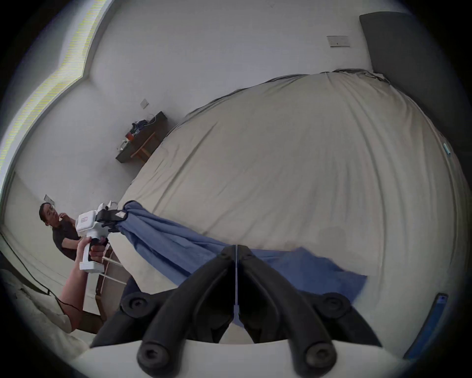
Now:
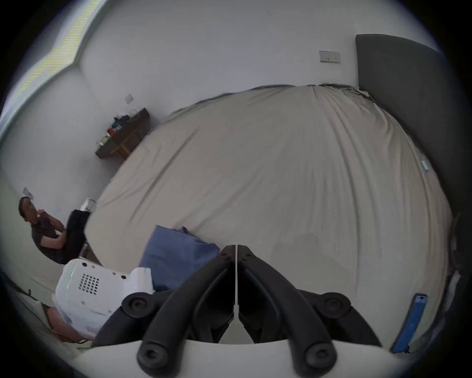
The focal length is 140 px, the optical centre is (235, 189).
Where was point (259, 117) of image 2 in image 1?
[275, 108]
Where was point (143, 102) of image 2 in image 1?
[160, 106]
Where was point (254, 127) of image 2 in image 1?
[271, 118]
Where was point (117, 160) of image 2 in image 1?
[138, 163]
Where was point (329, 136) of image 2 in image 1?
[349, 121]
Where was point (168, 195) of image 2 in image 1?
[187, 192]
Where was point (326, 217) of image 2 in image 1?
[352, 209]
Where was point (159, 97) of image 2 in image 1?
[174, 99]
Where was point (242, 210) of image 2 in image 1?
[261, 203]
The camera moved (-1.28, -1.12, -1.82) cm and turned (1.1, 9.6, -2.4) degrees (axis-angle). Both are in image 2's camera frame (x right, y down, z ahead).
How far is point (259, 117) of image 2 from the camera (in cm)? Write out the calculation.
Match in image 1: (275, 108)
Lens distortion: too large to triangulate
Depth by eye ≈ 62.0 cm
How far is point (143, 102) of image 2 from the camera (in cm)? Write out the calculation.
Match in image 1: (160, 106)
Lens distortion: too large to triangulate
Depth by eye ≈ 125.2 cm
